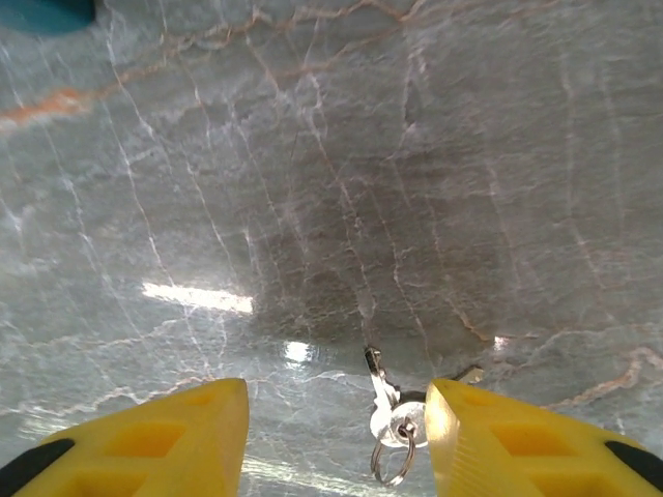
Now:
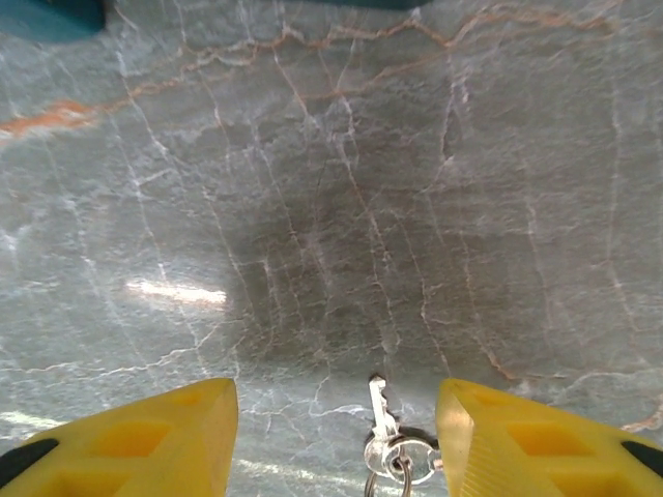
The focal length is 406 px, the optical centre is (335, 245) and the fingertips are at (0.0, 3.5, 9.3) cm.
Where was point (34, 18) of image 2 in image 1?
[32, 11]
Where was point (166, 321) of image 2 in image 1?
[157, 293]
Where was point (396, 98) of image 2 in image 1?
[358, 72]
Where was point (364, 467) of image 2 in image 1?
[351, 434]
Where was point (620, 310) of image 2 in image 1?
[585, 267]
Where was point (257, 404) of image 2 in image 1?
[244, 372]
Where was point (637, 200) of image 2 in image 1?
[593, 158]
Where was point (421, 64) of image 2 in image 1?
[379, 39]
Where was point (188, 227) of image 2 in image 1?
[174, 201]
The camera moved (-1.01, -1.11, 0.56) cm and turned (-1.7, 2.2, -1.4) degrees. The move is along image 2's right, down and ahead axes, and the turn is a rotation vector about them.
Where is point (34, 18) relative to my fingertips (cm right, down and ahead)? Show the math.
Match in image 1: (32, 11)
Lens distortion: small
With the camera's turn undone = (32, 11) rotated by (1.7, -2.2, 1.4) degrees = (7, -21)
Shift in y = -21 − 18 = -39 px
Pixels from centre = -21 − 245 = -266 px
Depth = (focal length × move down − pixels from centre × move ahead) ÷ shift = (406 × (-1.11) − (-266) × 0.56) ÷ (-39) = (-450.66 − (-148.96)) ÷ (-39) = -301.7 ÷ (-39) = 7.7 cm
Right of the camera = (x − centre x) × depth ÷ focal length = (34 − 335) × 7.7 ÷ 406 = -5.7 cm
Down from the camera = (y − centre y) × depth ÷ focal length = (18 − 245) × 7.7 ÷ 406 = -4.3 cm
Offset = (right, down, depth) − fingertips = (-5.7, -4.3, 7.7) − (0.0, 3.5, 9.3) = (-5.7, -7.8, -1.6) cm
Would closing now pinch that exact spot? no
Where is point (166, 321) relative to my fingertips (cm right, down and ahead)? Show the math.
Match in image 1: (157, 293)
Lens distortion: small
With the camera's turn undone = (157, 293) rotated by (1.7, -2.2, 1.4) degrees = (138, 277)
Shift in y = 277 − 321 = -44 px
Pixels from centre = 277 − 245 = 32 px
Depth = (focal length × move down − pixels from centre × move ahead) ÷ shift = (406 × (-1.11) − 32 × 0.56) ÷ (-44) = (-450.66 − 17.92) ÷ (-44) = -468.58 ÷ (-44) = 10.6 cm
Right of the camera = (x − centre x) × depth ÷ focal length = (166 − 335) × 10.6 ÷ 406 = -4.4 cm
Down from the camera = (y − centre y) × depth ÷ focal length = (321 − 245) × 10.6 ÷ 406 = 2.0 cm
Offset = (right, down, depth) − fingertips = (-4.4, 2.0, 10.6) − (0.0, 3.5, 9.3) = (-4.4, -1.5, 1.3) cm
Would closing now pinch that exact spot? no
